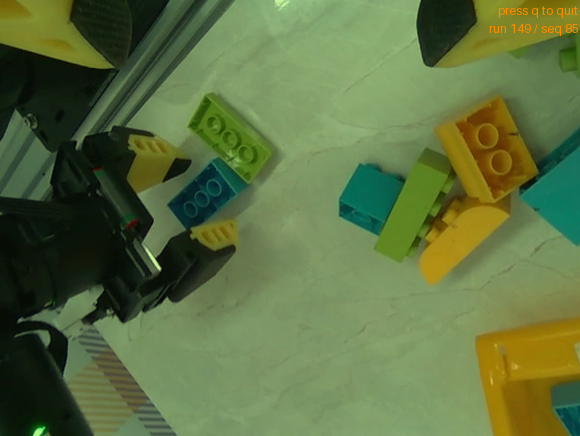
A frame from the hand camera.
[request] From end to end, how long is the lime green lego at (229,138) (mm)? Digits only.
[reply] 65
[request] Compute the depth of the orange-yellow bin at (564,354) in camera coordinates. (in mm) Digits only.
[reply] 238
